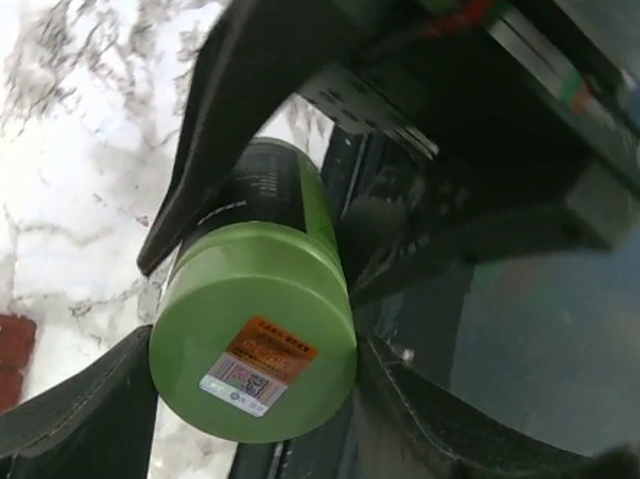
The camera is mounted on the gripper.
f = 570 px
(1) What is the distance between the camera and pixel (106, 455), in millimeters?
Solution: 97 mm
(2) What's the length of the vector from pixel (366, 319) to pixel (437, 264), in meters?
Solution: 0.271 m
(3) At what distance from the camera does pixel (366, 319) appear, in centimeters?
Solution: 42.9 cm
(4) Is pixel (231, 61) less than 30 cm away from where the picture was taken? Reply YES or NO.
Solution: YES
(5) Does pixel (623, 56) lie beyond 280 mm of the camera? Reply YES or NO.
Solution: NO
